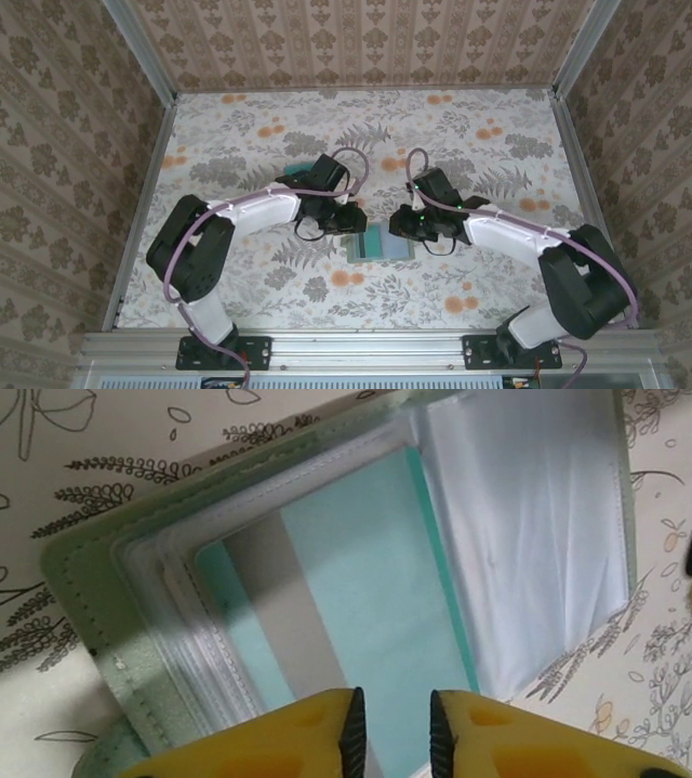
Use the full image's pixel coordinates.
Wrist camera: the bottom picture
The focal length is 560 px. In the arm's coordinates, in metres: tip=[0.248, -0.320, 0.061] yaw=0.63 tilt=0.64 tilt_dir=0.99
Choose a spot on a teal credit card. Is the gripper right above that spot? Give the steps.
Teal credit card: at (369, 582)
Going straight down, the gripper lands at: (302, 635)
Offset right in the picture ≈ 0.019 m
Offset up in the picture ≈ 0.009 m
Picture right, in the arm's axes = (cos(yaw), sin(yaw)) = (cos(0.63), sin(0.63)) = (0.808, 0.589)
Picture up, in the arm's axes = (-sin(yaw), cos(yaw)) = (-0.589, 0.808)
Move = offset right · picture right + offset up · picture up = 0.019 · (0.808, 0.589) + 0.009 · (-0.589, 0.808) = (0.010, 0.018) m
New position = tip + move = (0.248, -0.320) + (0.010, 0.018) = (0.258, -0.302) m
Length of the move = √(0.010² + 0.018²) = 0.021 m
Lined up (within 0.02 m)? 0.021 ≥ 0.02, so no
